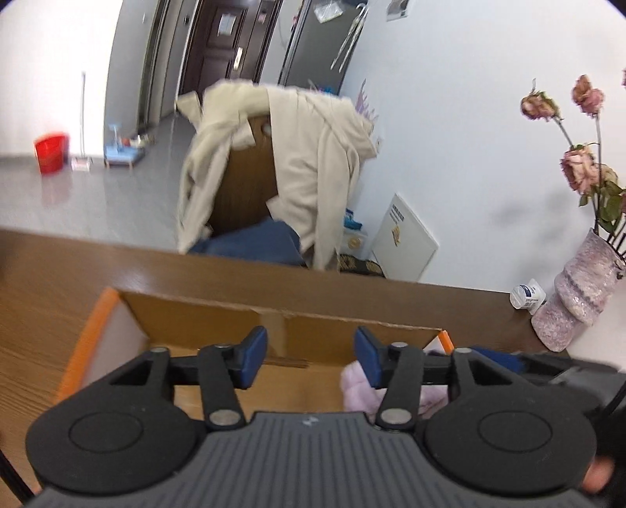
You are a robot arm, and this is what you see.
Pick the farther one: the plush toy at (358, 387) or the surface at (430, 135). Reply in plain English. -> Probably the surface at (430, 135).
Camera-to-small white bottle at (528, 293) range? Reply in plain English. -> Around 47.5 cm.
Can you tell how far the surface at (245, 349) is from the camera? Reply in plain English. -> I'd say 10.1 cm.
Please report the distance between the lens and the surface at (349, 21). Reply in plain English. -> Estimated at 189.7 cm.
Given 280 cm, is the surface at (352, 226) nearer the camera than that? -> yep
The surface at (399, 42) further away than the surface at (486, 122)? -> yep
